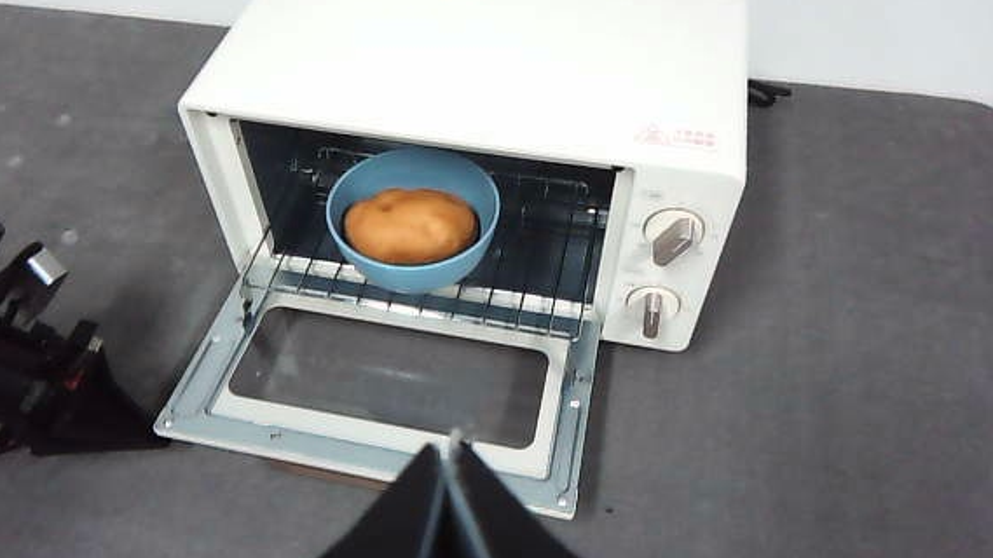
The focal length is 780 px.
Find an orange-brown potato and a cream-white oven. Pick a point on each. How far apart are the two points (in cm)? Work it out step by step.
Orange-brown potato: pixel (412, 224), depth ~ 52.6 cm
Cream-white oven: pixel (491, 51), depth ~ 53.4 cm
Offset across the image ~ 12.9 cm
Depth offset = 53.4 - 52.6 = 0.8 cm
Straight-line distance = sqrt(offset across the image**2 + depth offset**2) = sqrt(12.9**2 + 0.8**2) = 12.9 cm
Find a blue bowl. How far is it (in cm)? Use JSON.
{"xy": [412, 283], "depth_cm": 52.7}
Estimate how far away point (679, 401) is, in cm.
60.1
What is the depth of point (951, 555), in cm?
52.6
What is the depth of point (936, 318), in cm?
64.9
